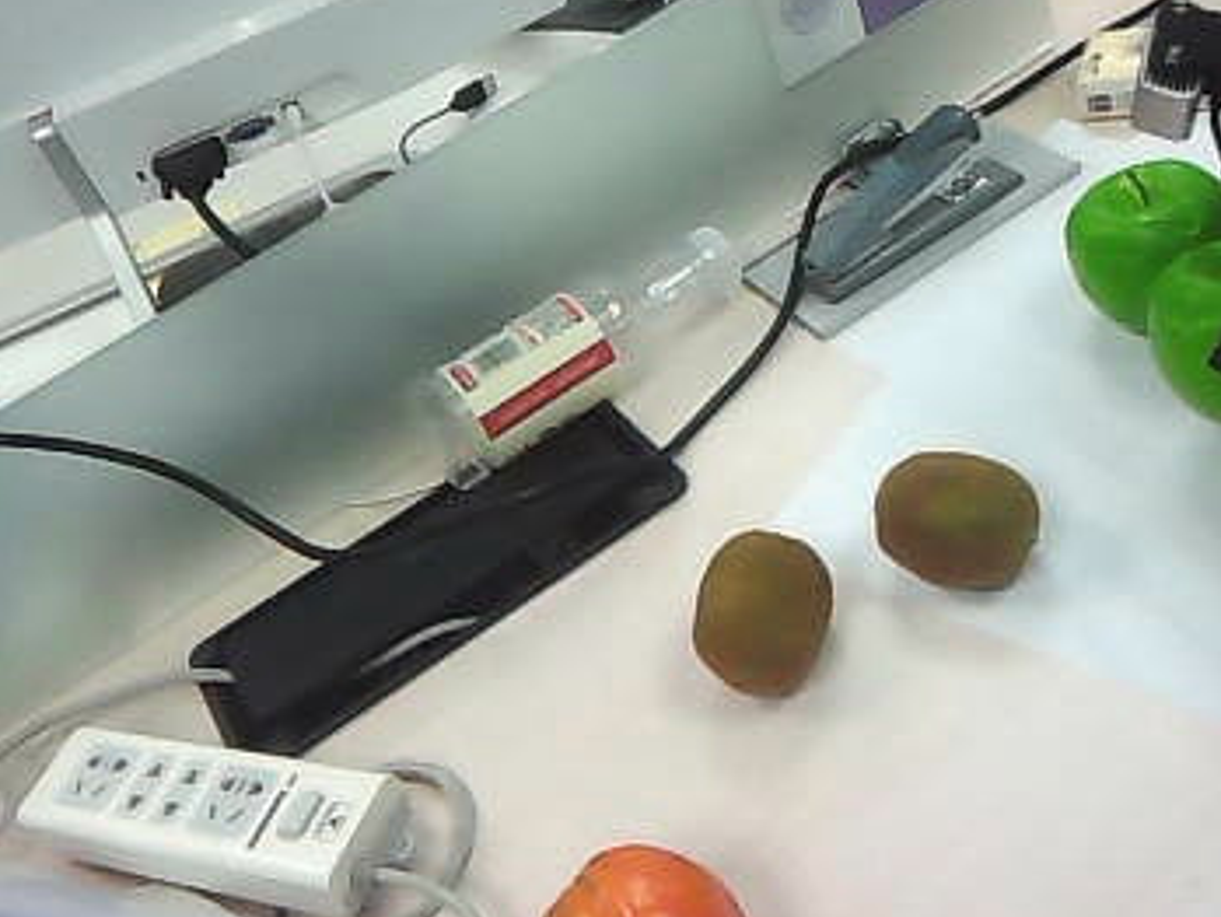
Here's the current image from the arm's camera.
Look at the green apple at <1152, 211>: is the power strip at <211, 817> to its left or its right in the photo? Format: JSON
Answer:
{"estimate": "left"}
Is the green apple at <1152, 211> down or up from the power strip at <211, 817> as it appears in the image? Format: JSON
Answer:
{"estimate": "up"}
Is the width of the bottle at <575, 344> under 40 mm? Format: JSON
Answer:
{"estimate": false}
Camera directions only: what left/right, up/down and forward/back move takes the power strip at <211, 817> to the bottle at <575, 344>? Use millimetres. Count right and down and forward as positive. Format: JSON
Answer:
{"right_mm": 160, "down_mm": -209, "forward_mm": 145}
